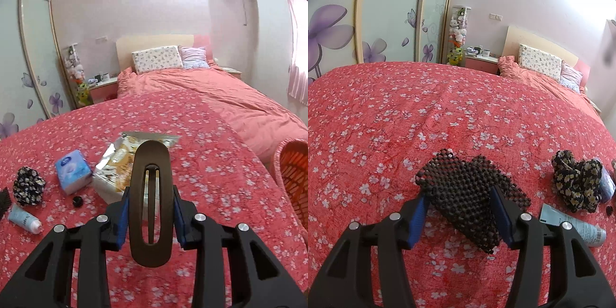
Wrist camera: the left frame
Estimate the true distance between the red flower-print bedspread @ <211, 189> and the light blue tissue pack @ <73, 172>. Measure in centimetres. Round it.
The distance is about 19 centimetres.
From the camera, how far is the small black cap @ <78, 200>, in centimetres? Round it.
Approximately 17 centimetres.
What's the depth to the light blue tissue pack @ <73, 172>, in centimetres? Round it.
Around 19 centimetres.
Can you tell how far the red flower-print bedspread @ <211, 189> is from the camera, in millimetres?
Roughly 171 millimetres from the viewpoint.
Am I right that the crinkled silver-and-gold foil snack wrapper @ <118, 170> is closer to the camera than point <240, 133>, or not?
yes
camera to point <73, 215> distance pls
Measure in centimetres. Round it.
16 centimetres.
